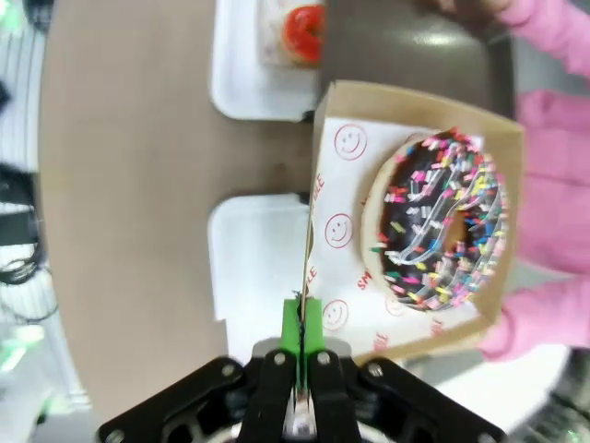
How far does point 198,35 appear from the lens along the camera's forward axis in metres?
0.401

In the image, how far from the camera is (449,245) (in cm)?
18.6

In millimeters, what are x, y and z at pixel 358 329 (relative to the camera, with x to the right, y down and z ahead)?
(40, 64, 204)

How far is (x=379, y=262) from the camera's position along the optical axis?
185mm

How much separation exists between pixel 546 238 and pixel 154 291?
68.3cm

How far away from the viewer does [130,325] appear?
45.6 centimetres

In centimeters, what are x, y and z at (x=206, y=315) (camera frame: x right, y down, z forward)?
(-13.8, 13.4, 49.5)

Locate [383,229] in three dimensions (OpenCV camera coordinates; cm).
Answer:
(4.9, 0.0, 17.8)

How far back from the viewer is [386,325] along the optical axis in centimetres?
21.0

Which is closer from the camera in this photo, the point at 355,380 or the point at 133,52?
the point at 355,380

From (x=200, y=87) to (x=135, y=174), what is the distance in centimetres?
14.9

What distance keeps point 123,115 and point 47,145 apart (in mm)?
121

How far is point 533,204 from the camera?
507 mm

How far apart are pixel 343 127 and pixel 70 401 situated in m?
0.813

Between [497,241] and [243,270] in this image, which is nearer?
[497,241]

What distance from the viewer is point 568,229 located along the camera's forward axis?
17.67 inches

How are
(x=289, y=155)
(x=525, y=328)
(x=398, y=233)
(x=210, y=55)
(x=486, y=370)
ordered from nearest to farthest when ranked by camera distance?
(x=398, y=233), (x=525, y=328), (x=210, y=55), (x=289, y=155), (x=486, y=370)

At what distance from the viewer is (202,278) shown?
481 mm

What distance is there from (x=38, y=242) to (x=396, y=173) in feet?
2.041

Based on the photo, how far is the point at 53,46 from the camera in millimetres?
329

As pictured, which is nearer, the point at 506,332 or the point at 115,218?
the point at 506,332

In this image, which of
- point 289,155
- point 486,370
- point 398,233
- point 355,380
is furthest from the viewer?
point 486,370

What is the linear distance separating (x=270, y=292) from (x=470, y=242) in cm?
37.2
